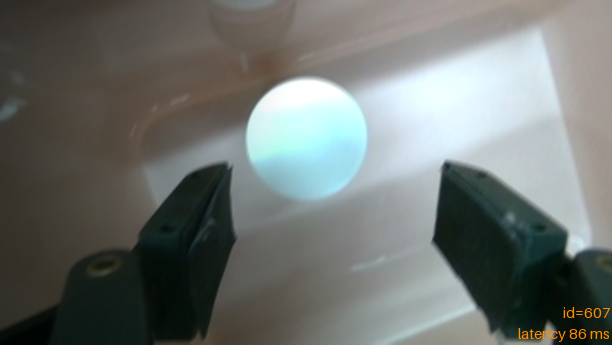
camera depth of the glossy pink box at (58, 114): 16.2 centimetres.
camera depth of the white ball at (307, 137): 12.4 centimetres.
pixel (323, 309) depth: 19.0 centimetres.
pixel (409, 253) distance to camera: 19.3 centimetres.
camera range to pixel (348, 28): 17.5 centimetres.
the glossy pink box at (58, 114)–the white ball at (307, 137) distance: 11.6 centimetres.
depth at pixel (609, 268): 6.5 centimetres.
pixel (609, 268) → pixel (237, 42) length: 15.1 centimetres.
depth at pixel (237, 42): 16.8 centimetres.
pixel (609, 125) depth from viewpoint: 17.6 centimetres.
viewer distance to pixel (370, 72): 18.0 centimetres.
